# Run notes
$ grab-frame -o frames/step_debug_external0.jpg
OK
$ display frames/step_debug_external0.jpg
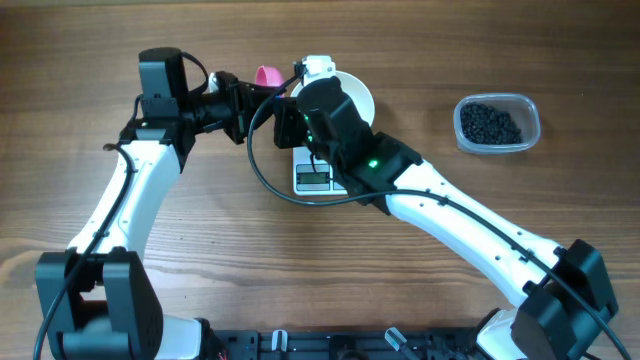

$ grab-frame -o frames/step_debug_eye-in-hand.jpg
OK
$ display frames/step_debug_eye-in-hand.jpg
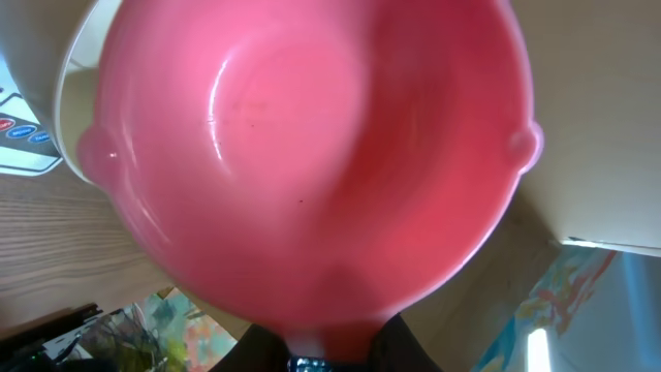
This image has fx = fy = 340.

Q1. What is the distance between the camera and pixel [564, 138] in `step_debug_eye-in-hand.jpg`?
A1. Pixel [564, 138] in `step_debug_eye-in-hand.jpg` sits 53 centimeters from the camera.

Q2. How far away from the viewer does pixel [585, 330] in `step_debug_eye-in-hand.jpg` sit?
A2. The camera sees pixel [585, 330] in `step_debug_eye-in-hand.jpg` at a depth of 200 centimeters.

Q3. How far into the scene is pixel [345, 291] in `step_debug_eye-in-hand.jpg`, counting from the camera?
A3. The camera sees pixel [345, 291] in `step_debug_eye-in-hand.jpg` at a depth of 8 centimeters.

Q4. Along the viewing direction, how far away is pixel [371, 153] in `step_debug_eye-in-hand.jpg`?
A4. Measured from the camera, pixel [371, 153] in `step_debug_eye-in-hand.jpg` is 9 centimeters away.

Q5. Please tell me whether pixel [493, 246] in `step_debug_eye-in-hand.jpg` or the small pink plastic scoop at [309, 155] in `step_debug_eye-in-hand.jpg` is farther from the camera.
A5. Of pixel [493, 246] in `step_debug_eye-in-hand.jpg` and the small pink plastic scoop at [309, 155] in `step_debug_eye-in-hand.jpg`, the one farther from the camera is pixel [493, 246] in `step_debug_eye-in-hand.jpg`.

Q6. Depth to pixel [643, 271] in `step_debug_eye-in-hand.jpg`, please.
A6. The z-distance from the camera to pixel [643, 271] in `step_debug_eye-in-hand.jpg` is 212 centimeters.

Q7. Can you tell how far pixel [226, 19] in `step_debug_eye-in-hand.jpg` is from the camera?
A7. The picture puts pixel [226, 19] in `step_debug_eye-in-hand.jpg` at a depth of 8 centimeters.

